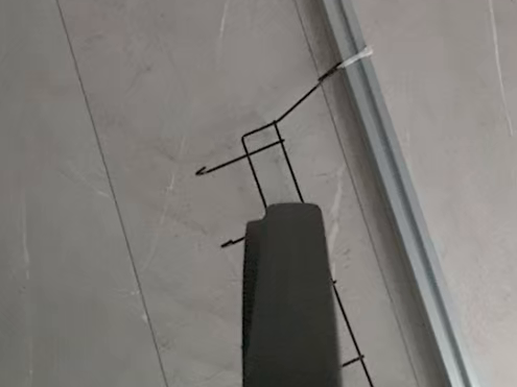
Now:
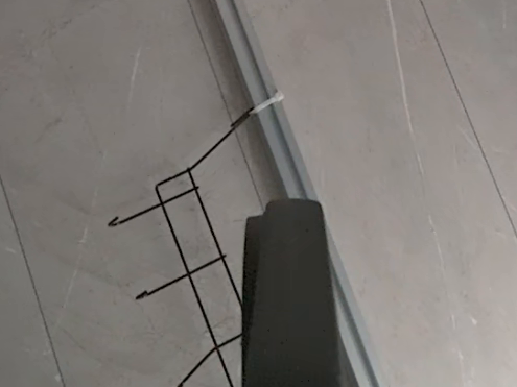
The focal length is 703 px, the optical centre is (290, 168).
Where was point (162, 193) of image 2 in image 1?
[248, 144]
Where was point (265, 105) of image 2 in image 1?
[353, 60]
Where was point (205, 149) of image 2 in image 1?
[291, 102]
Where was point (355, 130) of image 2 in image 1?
[444, 88]
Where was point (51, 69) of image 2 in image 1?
[143, 17]
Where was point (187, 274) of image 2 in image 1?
hidden
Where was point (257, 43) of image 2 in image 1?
out of view
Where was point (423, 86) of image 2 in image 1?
out of view
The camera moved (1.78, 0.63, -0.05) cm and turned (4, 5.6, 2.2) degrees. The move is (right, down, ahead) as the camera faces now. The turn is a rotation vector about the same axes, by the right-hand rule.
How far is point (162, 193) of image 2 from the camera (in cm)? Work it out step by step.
Same point in image 1: (248, 144)
Lens distortion: small
Corrected for the turn = (248, 144) rotated by (-4, -5.6, -2.2) degrees = (178, 196)
Parallax in x = 178 - 162 = 16 px
Pixels from centre = 178 - 290 = -112 px
Depth = (focal length * move right - pixels from centre * move ahead) / parallax = (703 * 1.78 - (-112) * (-0.05)) / 16 = (1251.34 - 5.6) / 16 = 1245.74 / 16 = 77.9 cm
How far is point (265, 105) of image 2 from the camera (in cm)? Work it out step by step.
Same point in image 1: (353, 60)
Lens distortion: small, but non-square pixels can throw off triangulation
Depth by eye ≈ 75.5 cm
